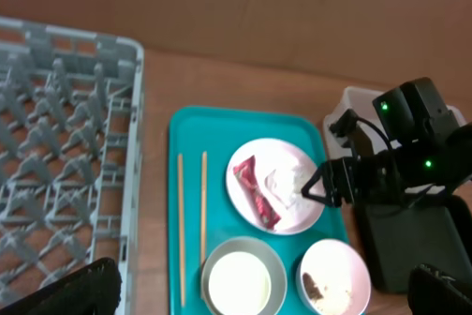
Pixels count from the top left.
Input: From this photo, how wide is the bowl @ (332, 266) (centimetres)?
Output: 11.8 centimetres
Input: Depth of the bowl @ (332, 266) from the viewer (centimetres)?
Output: 51.2 centimetres
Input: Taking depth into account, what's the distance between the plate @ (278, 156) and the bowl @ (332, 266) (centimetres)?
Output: 22.1 centimetres
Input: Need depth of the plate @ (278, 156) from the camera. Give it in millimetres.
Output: 585 millimetres
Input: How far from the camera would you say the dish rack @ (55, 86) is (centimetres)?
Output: 47.6 centimetres
